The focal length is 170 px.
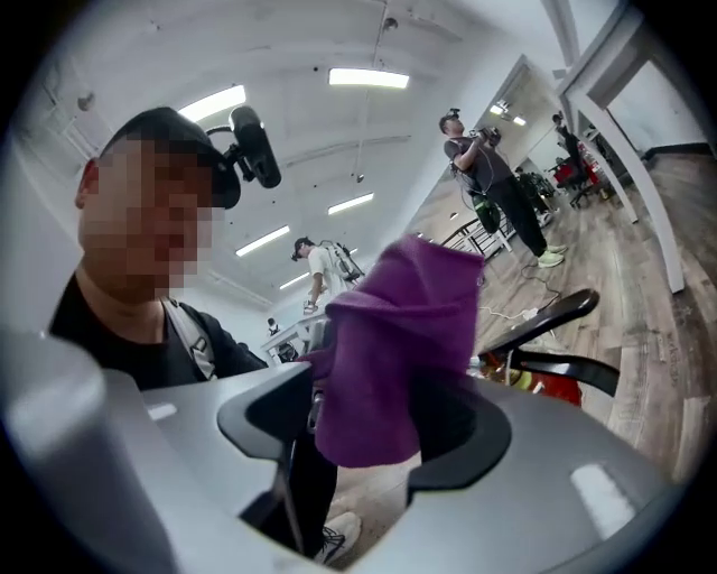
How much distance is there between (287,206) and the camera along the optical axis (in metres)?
3.63

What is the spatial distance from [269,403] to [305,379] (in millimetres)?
25

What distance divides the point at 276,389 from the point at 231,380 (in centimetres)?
1.9

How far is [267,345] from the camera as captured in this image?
1.34m

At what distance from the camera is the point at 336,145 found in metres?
2.72

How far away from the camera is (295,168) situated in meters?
2.87

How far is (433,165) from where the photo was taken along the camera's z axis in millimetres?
3240

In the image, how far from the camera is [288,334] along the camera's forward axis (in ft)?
4.12

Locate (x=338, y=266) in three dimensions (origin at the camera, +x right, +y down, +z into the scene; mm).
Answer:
(-218, -155, 1498)

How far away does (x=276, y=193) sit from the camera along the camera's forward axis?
10.316ft

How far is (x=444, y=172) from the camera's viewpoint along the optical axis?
10.260 ft

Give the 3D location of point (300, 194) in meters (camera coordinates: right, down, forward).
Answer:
(-1.456, -2.075, 3.549)

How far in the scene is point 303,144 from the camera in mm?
2362

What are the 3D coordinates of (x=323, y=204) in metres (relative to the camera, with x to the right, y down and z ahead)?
(-1.073, -2.115, 4.229)
